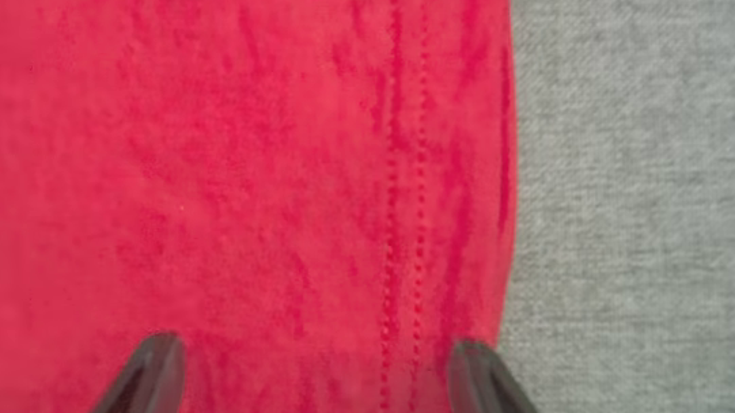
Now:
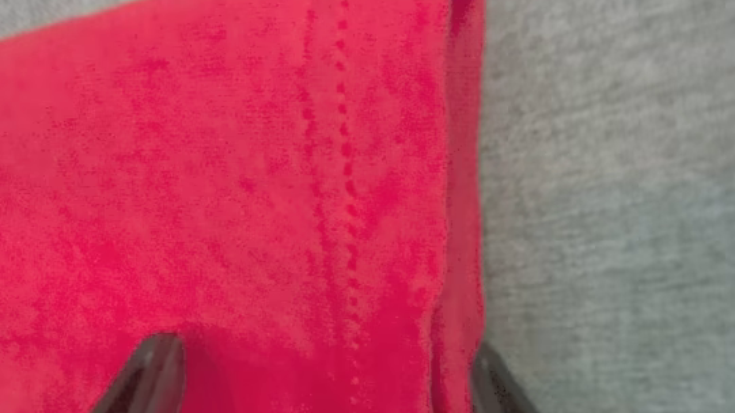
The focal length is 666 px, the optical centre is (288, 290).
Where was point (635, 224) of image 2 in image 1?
out of view
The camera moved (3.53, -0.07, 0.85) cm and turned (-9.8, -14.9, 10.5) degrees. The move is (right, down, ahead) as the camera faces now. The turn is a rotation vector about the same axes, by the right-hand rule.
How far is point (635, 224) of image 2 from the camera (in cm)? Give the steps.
In image 1: out of view, so can't triangulate
Estimated depth ≈ 8.3 cm
